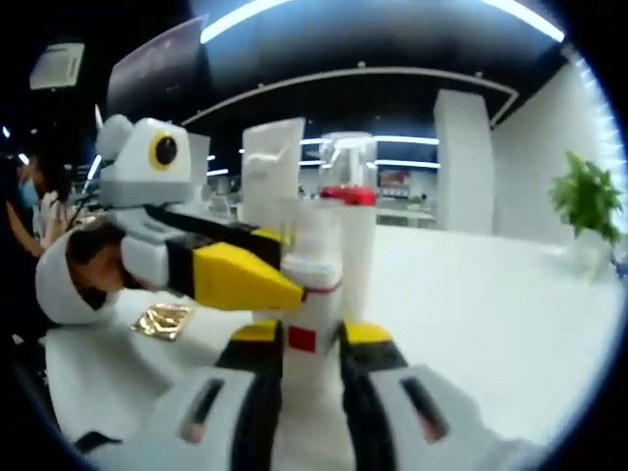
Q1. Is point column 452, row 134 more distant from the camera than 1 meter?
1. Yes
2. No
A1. 1

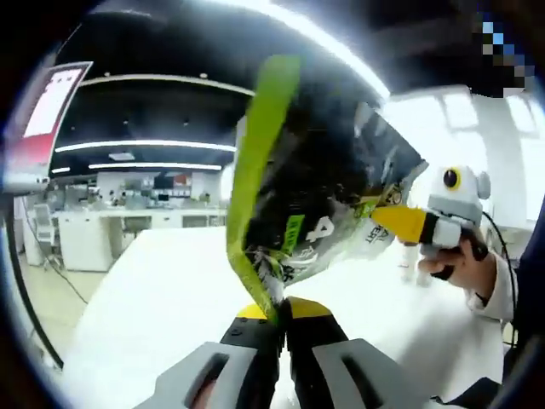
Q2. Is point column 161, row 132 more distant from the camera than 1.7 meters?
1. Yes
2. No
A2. 1

